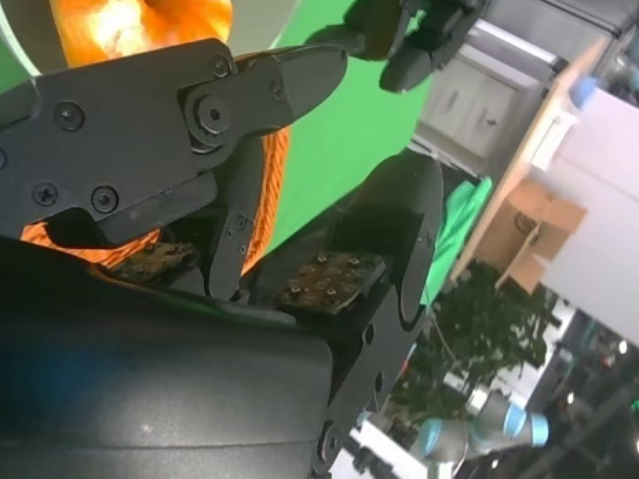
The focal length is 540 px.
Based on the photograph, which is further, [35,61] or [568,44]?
[568,44]

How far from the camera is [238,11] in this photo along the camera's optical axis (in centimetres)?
34.4

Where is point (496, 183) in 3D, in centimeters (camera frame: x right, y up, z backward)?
(75.9, 24.1, -226.6)

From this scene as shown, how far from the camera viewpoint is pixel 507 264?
2458 mm

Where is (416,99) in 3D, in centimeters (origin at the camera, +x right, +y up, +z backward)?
(16.1, 23.2, -87.6)

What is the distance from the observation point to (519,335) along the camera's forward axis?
4552 millimetres

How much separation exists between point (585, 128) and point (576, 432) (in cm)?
400.6

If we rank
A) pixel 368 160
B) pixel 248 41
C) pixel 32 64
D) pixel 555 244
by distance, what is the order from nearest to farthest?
pixel 32 64
pixel 248 41
pixel 368 160
pixel 555 244

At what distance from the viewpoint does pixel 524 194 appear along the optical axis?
235.8 centimetres

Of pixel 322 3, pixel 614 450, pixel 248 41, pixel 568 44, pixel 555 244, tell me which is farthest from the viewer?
pixel 614 450

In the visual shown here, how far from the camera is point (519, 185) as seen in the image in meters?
2.400

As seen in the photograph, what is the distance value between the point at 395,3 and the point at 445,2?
3.9 cm

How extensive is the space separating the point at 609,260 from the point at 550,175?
0.515m

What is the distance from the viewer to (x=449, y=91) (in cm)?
224.5

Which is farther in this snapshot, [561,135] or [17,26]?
[561,135]

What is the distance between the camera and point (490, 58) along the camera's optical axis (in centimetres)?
210.2

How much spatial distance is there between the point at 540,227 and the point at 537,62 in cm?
72.7

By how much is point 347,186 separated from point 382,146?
91mm

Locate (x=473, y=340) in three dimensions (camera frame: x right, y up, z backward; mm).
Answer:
(1294, -848, -4500)

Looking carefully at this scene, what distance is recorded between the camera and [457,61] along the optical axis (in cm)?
216.3

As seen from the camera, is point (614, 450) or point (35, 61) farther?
point (614, 450)

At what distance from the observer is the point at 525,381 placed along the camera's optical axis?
15.944 ft

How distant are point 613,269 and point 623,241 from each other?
168 millimetres
